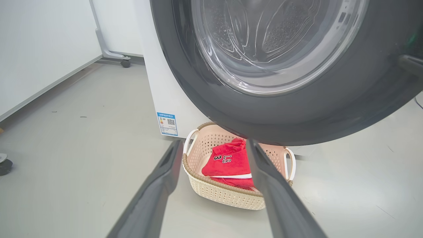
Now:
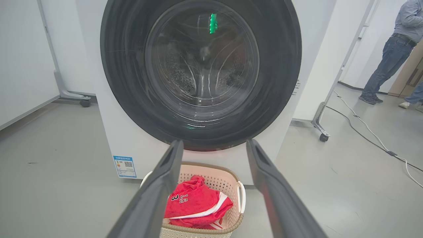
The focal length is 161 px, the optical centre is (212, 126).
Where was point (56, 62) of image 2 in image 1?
[97, 21]
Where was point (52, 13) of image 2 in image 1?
out of view
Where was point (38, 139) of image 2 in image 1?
[87, 96]
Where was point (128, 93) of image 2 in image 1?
[174, 43]
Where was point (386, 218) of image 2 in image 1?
out of view
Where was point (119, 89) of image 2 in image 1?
[165, 38]
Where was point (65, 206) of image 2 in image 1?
[116, 156]
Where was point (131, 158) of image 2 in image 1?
[173, 116]
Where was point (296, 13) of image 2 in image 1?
out of view
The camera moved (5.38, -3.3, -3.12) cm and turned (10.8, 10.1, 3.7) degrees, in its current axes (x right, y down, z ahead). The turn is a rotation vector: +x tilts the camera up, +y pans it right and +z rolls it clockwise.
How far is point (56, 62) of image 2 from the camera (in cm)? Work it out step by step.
Same point in image 1: (97, 21)
Lens distortion: too large to triangulate
Depth ≈ 95.4 cm
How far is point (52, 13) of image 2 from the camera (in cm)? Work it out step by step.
Same point in image 1: out of view, so can't triangulate
Depth ≈ 81.9 cm
